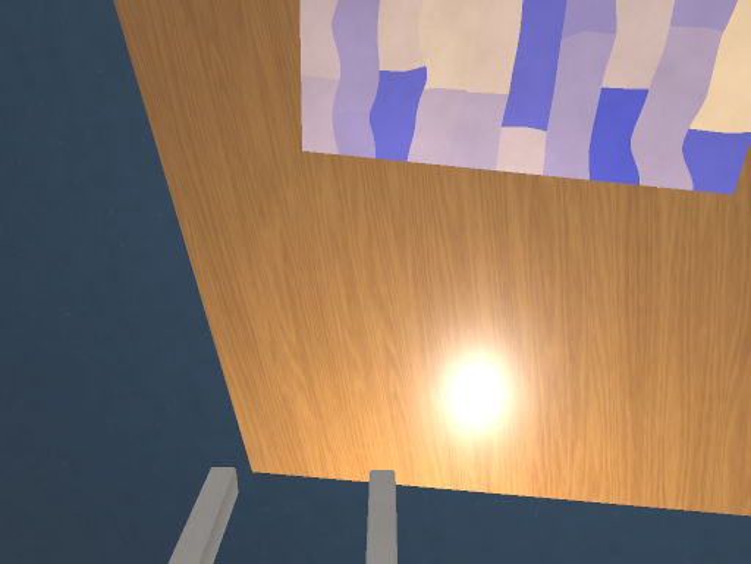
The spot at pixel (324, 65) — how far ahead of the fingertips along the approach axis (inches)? 16.1 in ahead.
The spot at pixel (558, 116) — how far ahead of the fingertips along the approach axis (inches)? 14.0 in ahead.
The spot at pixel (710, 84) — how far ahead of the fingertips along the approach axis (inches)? 12.7 in ahead.
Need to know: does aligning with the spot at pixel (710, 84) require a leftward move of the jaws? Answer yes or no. no
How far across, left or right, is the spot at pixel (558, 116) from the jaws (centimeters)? It's 16.4 cm to the right.
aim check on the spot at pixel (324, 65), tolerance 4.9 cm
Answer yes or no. no
